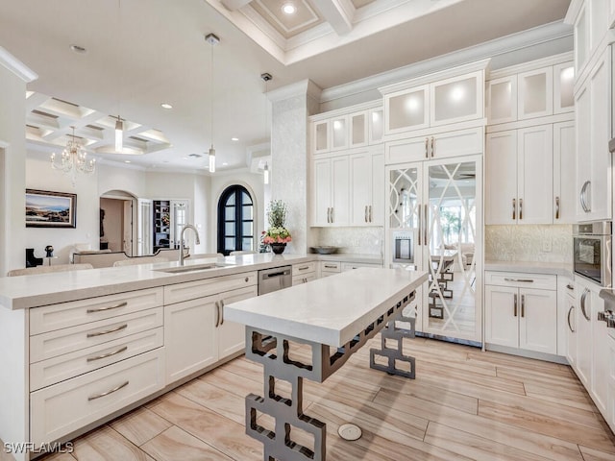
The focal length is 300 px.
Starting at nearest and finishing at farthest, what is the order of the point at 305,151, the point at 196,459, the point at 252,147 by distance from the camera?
1. the point at 196,459
2. the point at 305,151
3. the point at 252,147

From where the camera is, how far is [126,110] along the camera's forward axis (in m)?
5.09

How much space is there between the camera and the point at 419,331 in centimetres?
332

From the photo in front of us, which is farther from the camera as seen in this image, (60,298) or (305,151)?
(305,151)

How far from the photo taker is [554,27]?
9.70ft

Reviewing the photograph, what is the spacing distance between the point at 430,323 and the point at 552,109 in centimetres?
240

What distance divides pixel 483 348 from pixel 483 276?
28.2 inches

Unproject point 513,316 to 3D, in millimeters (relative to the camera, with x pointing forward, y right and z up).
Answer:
(2809, 1953, -815)

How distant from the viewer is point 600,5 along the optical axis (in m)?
1.91

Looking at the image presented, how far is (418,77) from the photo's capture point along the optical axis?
3.46m

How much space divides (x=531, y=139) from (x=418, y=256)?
1.56m

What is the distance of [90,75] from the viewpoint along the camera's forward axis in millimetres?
3887

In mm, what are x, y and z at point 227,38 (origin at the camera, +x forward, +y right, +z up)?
(3119, -844, 2017)

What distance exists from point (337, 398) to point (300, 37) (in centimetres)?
378

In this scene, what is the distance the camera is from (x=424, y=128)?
3215 millimetres

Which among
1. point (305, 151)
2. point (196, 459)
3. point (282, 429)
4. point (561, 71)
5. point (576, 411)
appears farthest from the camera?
point (305, 151)

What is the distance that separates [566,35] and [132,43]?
4.49m

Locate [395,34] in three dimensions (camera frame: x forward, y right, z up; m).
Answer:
(3.09, 0.92, 2.05)

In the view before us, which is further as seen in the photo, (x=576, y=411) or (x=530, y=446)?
(x=576, y=411)

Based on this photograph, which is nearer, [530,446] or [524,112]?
[530,446]

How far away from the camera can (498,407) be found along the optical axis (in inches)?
80.0

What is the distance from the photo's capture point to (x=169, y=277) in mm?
2174

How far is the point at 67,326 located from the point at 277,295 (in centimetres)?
118
